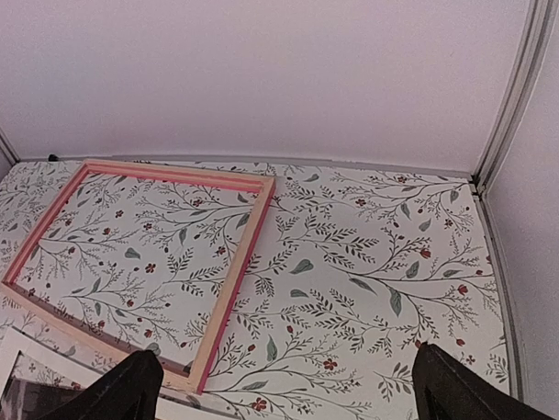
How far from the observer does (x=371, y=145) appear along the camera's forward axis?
520 mm

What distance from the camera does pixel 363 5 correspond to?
13.60 inches

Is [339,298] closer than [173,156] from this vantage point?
Yes

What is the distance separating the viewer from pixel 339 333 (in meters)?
0.344

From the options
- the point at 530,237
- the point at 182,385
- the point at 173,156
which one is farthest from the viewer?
the point at 173,156

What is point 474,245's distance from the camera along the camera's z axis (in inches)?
15.72

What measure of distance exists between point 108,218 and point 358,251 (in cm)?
41.6

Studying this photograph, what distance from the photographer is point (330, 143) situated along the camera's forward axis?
0.533 m

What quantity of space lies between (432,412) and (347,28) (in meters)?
0.434

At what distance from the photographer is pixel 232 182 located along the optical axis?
0.510 metres

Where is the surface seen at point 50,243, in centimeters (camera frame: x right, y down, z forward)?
(-41.8, 6.0, 46.7)

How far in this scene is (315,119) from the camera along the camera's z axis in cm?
49.9

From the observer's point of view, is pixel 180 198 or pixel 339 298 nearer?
pixel 339 298

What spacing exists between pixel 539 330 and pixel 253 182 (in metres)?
0.472

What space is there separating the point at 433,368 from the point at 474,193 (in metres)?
0.502

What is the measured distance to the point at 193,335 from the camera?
0.353 metres

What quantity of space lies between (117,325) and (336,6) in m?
0.518

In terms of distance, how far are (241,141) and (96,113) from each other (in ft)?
1.046

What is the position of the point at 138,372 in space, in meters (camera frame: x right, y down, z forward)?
(-0.045, 0.051, 0.083)

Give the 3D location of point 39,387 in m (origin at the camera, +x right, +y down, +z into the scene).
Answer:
(-0.329, 0.243, 0.294)

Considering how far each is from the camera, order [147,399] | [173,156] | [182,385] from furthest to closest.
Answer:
[173,156] > [182,385] > [147,399]

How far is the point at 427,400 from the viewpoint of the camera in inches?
3.23
